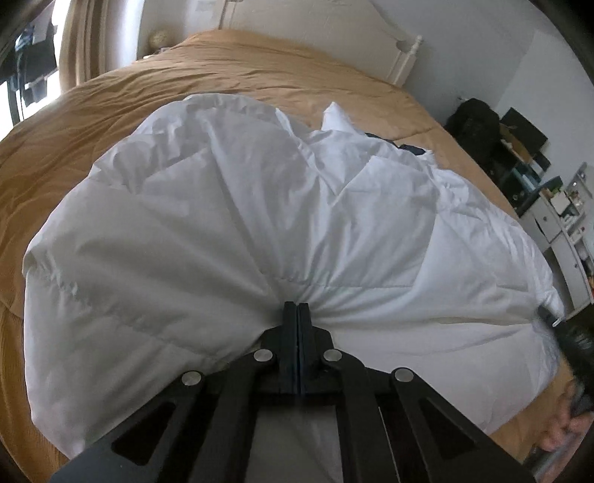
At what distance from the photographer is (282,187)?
134 millimetres

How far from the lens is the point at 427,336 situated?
0.126 metres

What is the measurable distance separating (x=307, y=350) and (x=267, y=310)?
0.115 feet

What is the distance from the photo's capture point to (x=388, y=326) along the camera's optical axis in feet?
0.420

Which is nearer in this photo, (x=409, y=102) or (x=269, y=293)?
(x=269, y=293)

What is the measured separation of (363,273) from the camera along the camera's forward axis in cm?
12.8

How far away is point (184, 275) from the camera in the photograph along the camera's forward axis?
0.297 feet

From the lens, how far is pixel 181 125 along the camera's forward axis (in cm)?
12.7

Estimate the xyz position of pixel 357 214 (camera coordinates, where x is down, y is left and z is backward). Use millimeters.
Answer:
(-17, -37, -139)

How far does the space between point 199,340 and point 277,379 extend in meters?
0.039

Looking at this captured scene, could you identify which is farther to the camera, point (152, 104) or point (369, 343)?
point (152, 104)

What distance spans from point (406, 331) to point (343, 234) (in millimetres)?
75

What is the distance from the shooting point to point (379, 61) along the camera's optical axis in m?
1.219

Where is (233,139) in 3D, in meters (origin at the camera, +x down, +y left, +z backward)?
(-0.066, 0.040, -0.135)

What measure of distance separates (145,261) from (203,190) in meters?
0.048

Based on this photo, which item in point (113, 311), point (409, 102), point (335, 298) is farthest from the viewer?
point (409, 102)

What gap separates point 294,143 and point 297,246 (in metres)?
0.082

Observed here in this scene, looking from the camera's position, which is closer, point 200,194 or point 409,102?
point 200,194

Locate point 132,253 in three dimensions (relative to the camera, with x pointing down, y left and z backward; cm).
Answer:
(0.5, 7.0, -7.9)

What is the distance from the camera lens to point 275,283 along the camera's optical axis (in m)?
0.119

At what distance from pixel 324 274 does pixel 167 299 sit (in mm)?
81

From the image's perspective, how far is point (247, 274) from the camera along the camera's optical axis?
0.107 m

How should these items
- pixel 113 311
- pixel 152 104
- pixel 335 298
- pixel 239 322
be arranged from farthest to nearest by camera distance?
pixel 152 104, pixel 335 298, pixel 239 322, pixel 113 311
